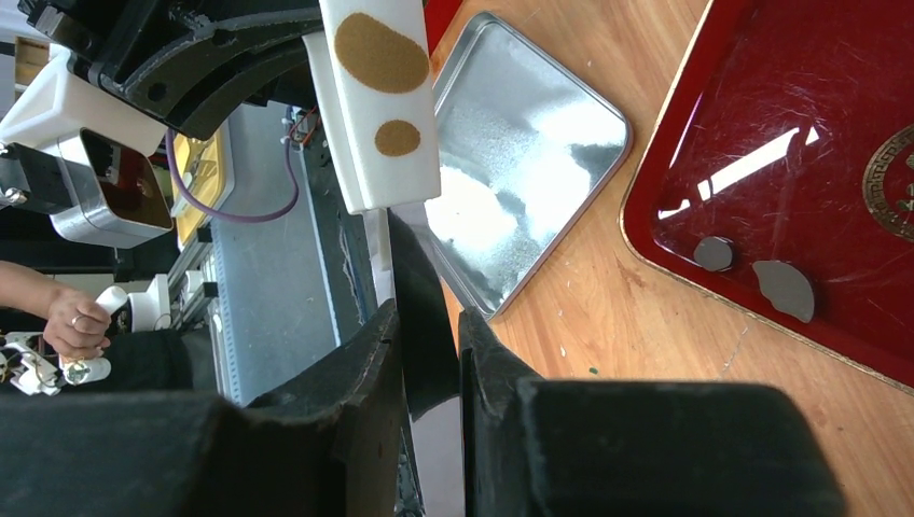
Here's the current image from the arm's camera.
> Pulling the glossy red tray seen at column 775, row 171 toward the side edge of the photo it's closest to: right or left?
right
> After a vertical flip of this frame, where would the glossy red tray seen at column 775, row 171 appear: right or left?
right
